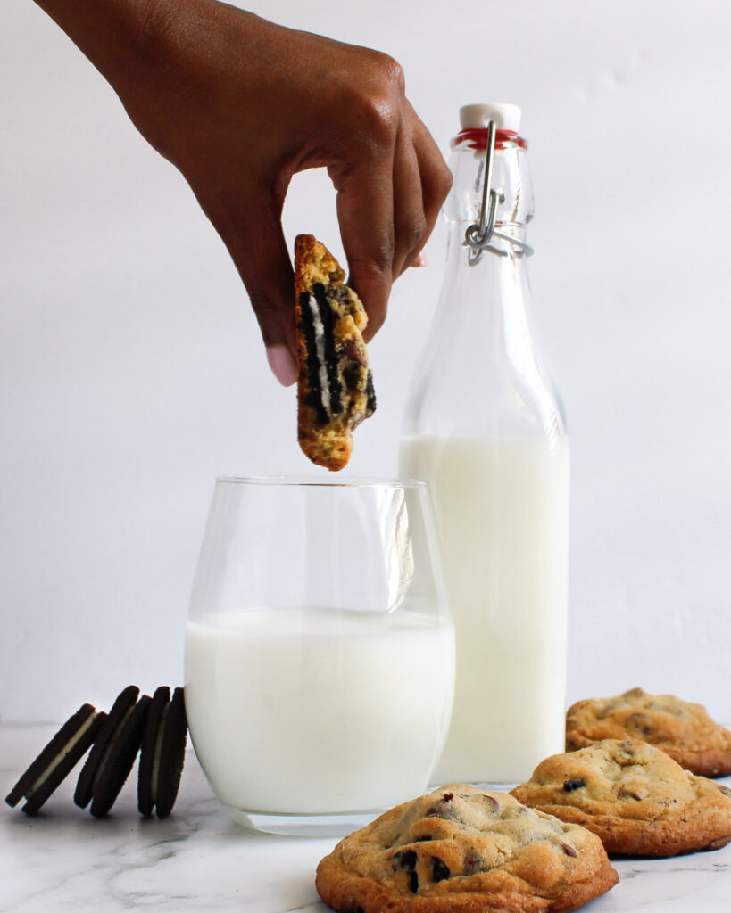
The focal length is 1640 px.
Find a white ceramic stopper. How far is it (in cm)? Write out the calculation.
Pixel: (491, 113)
Opposite edges: (460, 116), (519, 116)
Apparent size = 519 - 460 = 59 px
Real size: about 2.2 cm
Depth = focal length * real size / apparent size = 1640 * 2.2 / 59 = 61.2 cm
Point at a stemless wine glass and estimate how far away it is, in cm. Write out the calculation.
Pixel: (317, 651)
Opposite edges: (311, 832), (328, 481)
Apparent size = sqrt((328 - 311)^2 + (832 - 481)^2) = 351 px
Real size: about 11.7 cm
Depth = focal length * real size / apparent size = 1640 * 11.7 / 351 = 54.7 cm
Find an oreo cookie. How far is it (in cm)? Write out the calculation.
Pixel: (161, 753)
Opposite edges: (149, 816), (169, 688)
Apparent size = sqrt((169 - 149)^2 + (816 - 688)^2) = 130 px
Real size: about 4.5 cm
Depth = focal length * real size / apparent size = 1640 * 4.5 / 130 = 56.8 cm
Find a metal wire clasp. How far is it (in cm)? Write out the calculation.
Pixel: (488, 219)
Opposite edges: (490, 120), (490, 250)
Apparent size = 250 - 120 = 130 px
Real size: about 4.9 cm
Depth = focal length * real size / apparent size = 1640 * 4.9 / 130 = 61.8 cm
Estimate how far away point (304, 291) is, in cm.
54.4
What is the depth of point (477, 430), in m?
0.608
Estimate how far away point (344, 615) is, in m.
0.544
